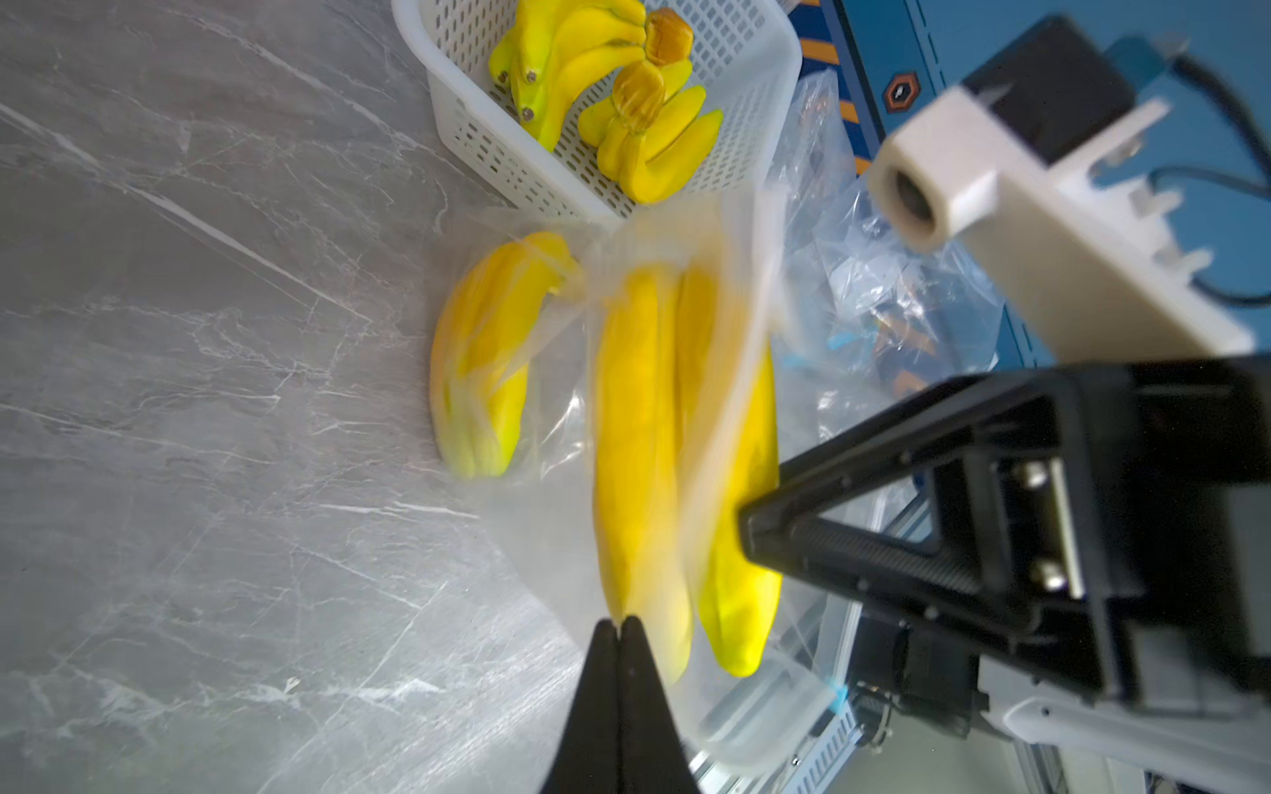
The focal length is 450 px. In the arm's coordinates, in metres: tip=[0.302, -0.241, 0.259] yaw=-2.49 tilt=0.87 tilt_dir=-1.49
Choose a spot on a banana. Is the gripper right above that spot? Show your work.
Banana: at (487, 428)
Spot straight below the gripper: (426, 548)
Error right in the picture ≈ 0.017 m
Error up in the picture ≈ 0.067 m
Picture right, in the arm's axes = (cos(yaw), sin(yaw)) = (cos(-2.49), sin(-2.49)) = (-0.795, -0.606)
Picture up, in the arm's axes = (-sin(yaw), cos(yaw)) = (0.606, -0.795)
Move = error right × picture right + error up × picture up = 0.017 × (-0.795, -0.606) + 0.067 × (0.606, -0.795) = (0.027, -0.064) m
New position = tip + move = (0.302, -0.241) + (0.027, -0.064) = (0.329, -0.305) m
Distance to move = √(0.027² + (-0.064)²) = 0.069 m
Lined up (within 0.02 m)? 0.069 ≥ 0.02, so no
